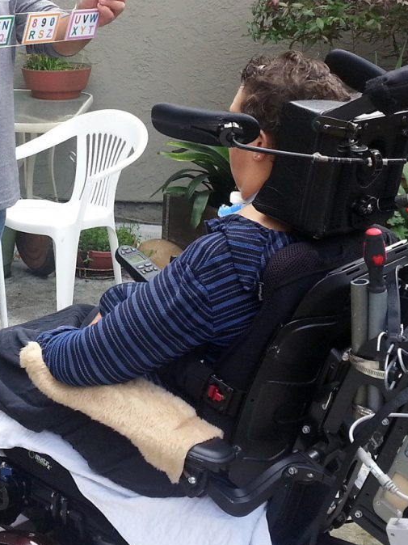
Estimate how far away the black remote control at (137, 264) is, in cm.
207.0
